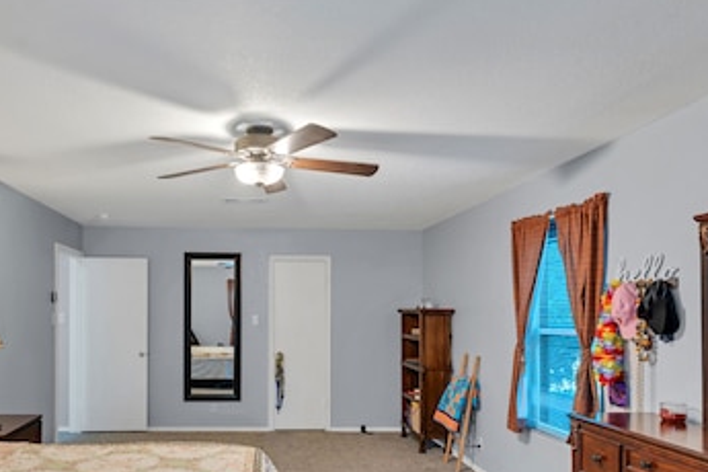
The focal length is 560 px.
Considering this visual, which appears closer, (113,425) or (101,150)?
(101,150)

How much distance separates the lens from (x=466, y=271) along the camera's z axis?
5558mm

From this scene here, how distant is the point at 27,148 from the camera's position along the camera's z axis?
10.4ft

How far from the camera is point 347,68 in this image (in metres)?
2.39

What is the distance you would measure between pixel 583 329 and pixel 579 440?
93 cm

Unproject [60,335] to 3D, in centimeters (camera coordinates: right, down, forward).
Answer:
(-300, 101, 518)

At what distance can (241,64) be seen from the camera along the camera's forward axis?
2276mm

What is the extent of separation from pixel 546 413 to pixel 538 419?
9cm

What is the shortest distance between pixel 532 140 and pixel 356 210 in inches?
84.8

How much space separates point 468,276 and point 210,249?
2828 millimetres

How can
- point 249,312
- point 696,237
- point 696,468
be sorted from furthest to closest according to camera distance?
point 249,312 > point 696,237 > point 696,468

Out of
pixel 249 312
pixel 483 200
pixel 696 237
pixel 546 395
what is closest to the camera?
pixel 696 237

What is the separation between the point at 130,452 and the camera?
2675 mm

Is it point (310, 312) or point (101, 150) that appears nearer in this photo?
point (101, 150)

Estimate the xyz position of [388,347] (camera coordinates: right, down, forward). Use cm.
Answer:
(37, 134, 658)

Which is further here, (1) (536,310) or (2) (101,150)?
(1) (536,310)

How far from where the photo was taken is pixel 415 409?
5820 millimetres

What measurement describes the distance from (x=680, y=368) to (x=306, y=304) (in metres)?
4.10

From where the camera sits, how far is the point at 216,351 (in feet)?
20.6

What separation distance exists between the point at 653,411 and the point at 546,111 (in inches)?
64.9

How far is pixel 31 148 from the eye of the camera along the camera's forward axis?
317 cm

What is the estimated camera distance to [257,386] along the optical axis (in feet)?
20.4

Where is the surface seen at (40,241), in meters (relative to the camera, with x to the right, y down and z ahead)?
(-2.84, 0.04, 4.66)
